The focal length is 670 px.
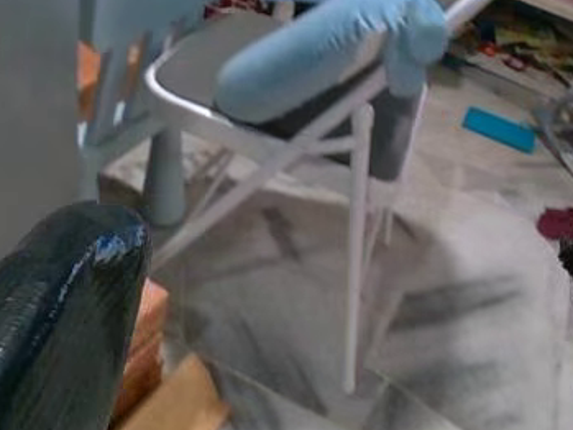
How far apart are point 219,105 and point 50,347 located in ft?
2.587

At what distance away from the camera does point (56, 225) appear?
8.3 centimetres

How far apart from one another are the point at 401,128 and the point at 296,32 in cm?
29.1

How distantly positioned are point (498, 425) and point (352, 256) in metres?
0.423

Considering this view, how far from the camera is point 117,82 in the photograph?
0.910 meters

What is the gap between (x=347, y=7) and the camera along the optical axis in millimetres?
704

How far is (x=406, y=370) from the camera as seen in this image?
112.9 cm

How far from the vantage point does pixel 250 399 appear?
1.020m

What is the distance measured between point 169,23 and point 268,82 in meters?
0.267

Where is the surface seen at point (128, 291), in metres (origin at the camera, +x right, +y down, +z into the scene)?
(-0.021, 0.010, 0.092)

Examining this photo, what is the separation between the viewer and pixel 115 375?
92mm

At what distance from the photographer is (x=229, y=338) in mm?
1102

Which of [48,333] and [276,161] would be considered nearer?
[48,333]

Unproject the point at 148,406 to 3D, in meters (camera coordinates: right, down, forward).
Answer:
(-0.182, 0.252, 0.891)

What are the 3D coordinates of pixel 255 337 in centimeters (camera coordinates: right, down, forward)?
(-5.1, 20.3, 111.6)

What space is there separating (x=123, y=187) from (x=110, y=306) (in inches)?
50.70

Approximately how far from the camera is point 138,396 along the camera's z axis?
94.5 centimetres

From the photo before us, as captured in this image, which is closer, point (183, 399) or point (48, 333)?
point (48, 333)

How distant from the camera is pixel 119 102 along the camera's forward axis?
3.128 ft

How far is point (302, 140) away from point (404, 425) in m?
0.501
